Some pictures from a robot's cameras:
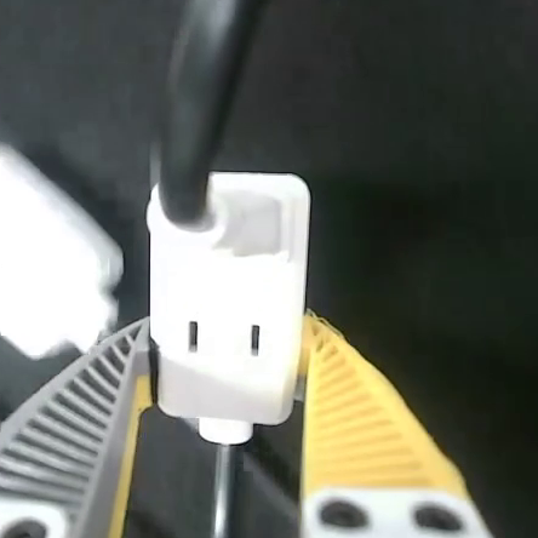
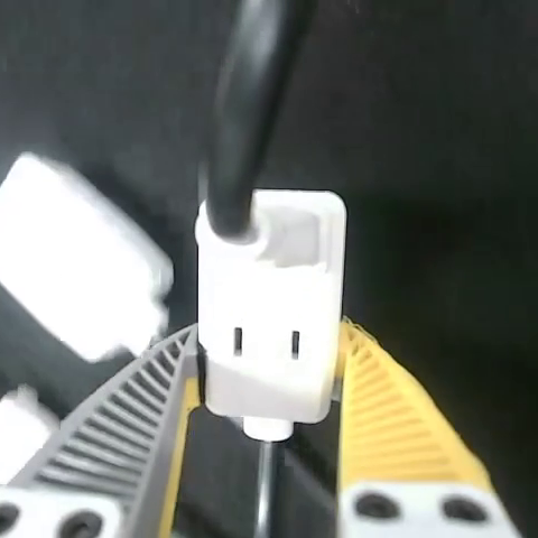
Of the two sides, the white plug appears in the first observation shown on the left.
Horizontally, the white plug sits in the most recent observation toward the left.
